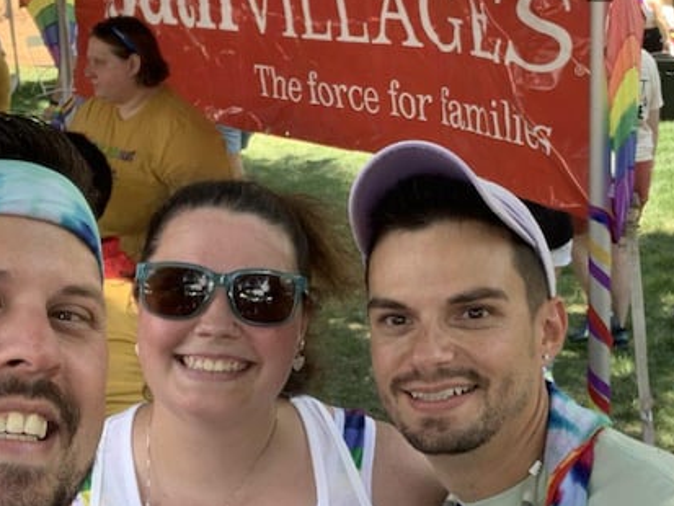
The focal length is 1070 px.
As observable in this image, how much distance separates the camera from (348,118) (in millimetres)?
4089

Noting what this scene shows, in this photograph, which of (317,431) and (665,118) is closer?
(317,431)

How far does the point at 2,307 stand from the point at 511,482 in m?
0.85

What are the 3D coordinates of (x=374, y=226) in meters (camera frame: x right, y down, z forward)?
(0.06, -0.05, 1.83)

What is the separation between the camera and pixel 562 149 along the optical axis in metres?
3.05

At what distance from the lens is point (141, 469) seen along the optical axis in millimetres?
1907

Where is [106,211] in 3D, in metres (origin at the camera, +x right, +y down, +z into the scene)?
(-0.94, -0.17, 4.41)

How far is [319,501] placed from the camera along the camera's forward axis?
1.85m

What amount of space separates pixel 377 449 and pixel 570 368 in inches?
175

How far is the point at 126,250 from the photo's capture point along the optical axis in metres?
4.23

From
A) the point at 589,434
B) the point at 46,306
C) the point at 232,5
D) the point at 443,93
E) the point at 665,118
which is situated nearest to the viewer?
the point at 46,306

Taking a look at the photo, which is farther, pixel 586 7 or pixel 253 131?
pixel 253 131

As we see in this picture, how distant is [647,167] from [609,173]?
3.62 metres

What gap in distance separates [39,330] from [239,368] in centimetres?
77

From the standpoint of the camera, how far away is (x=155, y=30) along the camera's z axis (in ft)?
17.4

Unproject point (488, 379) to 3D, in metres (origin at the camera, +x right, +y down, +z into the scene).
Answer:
(0.23, 0.19, 1.63)

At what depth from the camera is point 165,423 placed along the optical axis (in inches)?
75.9

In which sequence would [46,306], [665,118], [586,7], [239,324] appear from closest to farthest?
[46,306]
[239,324]
[586,7]
[665,118]

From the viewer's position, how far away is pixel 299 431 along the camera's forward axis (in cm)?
199

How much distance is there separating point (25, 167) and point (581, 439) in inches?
35.2

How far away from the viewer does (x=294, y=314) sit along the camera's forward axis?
77.0 inches

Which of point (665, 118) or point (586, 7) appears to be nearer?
point (586, 7)

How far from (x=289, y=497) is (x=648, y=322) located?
17.6ft
